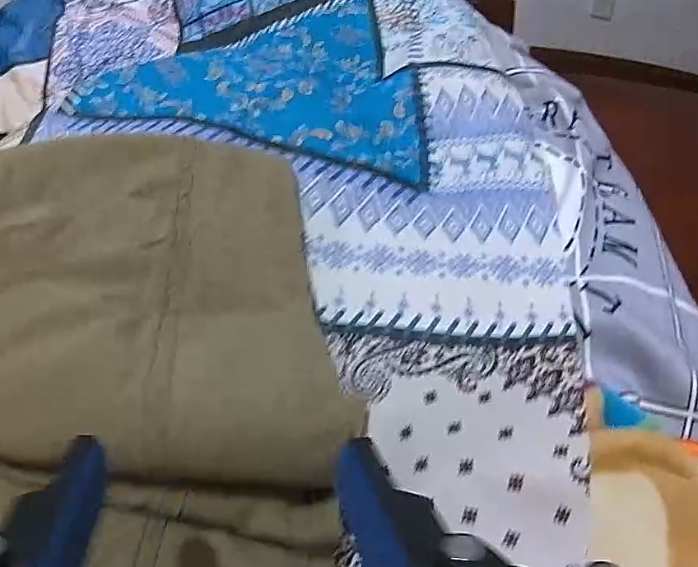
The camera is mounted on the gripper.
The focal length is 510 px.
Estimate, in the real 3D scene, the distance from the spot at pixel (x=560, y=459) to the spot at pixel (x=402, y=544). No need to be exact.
137 mm
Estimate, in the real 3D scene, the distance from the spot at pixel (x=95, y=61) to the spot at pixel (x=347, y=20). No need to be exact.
307 mm
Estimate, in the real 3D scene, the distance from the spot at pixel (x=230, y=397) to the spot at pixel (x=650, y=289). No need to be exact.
272 mm
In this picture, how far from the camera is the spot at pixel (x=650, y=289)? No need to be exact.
292 mm
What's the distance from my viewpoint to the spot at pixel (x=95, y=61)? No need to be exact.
516 mm
